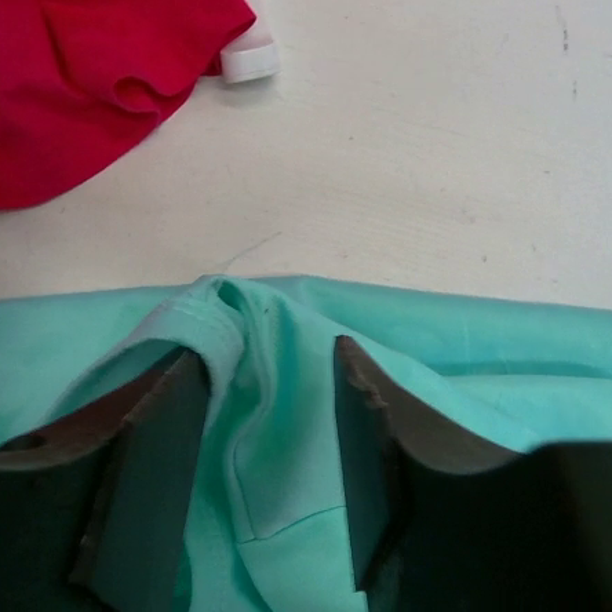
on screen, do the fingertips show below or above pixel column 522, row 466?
above
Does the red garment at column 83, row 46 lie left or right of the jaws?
left
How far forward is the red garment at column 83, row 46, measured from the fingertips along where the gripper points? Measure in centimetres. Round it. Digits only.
17
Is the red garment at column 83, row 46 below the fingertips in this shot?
no
